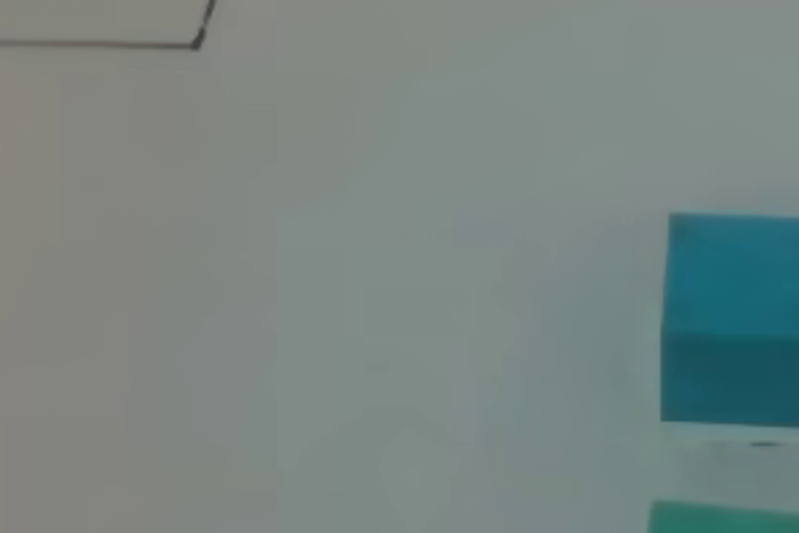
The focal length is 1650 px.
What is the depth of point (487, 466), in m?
0.43
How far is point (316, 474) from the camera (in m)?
0.43
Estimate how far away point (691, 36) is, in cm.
53.7
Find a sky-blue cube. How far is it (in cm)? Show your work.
Location: (743, 308)
Edge pixels: (741, 216), (741, 422)
Size in the image = 422 − 216 = 206 px
Real size ≈ 5.4 cm
Distance = focal length × real size ÷ size in the image = 1650 × 5.4 ÷ 206 = 43.3 cm
